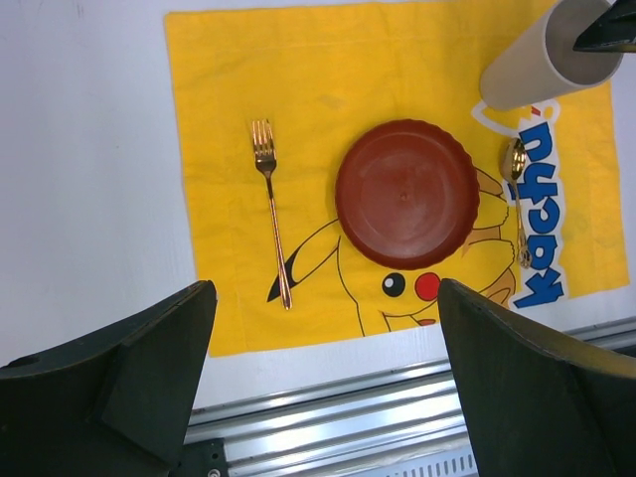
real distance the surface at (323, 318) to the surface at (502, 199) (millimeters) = 267
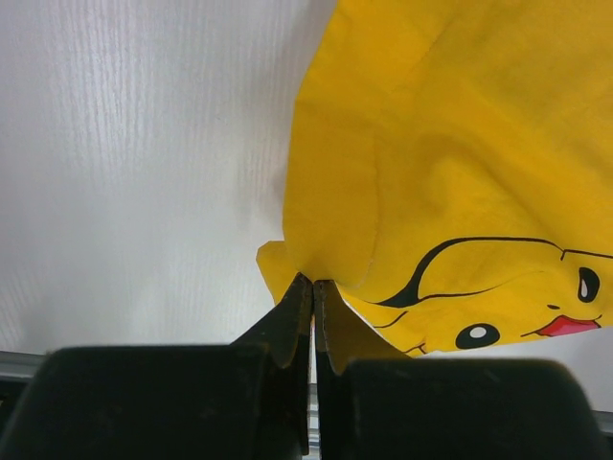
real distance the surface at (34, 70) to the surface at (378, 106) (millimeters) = 168
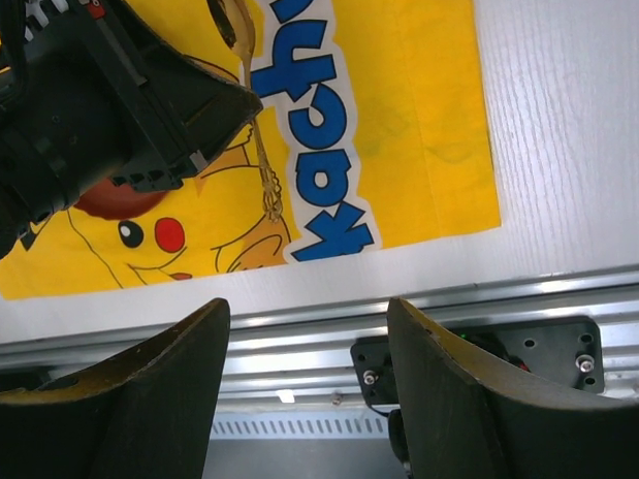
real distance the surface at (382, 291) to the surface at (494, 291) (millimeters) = 92
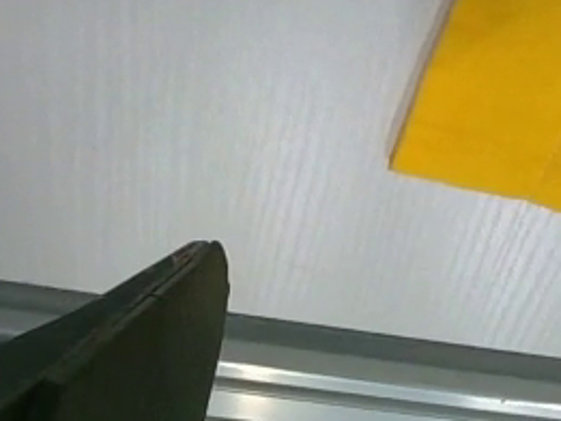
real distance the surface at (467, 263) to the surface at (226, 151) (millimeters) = 82
